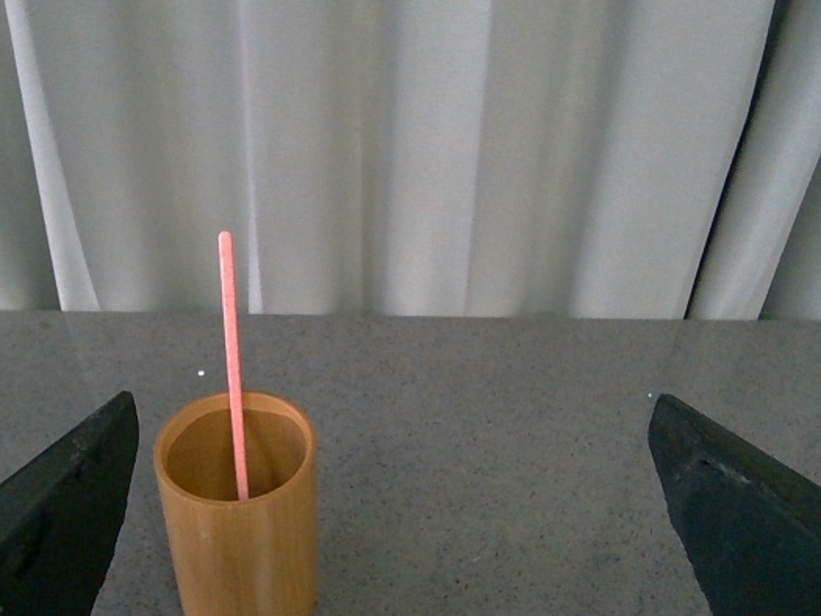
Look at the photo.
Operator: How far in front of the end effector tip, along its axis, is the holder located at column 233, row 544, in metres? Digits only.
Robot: 0.110
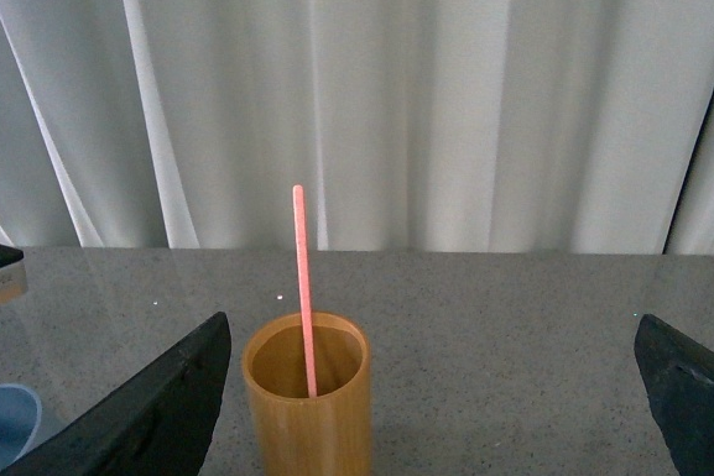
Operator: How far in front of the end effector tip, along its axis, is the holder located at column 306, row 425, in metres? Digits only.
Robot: 0.111
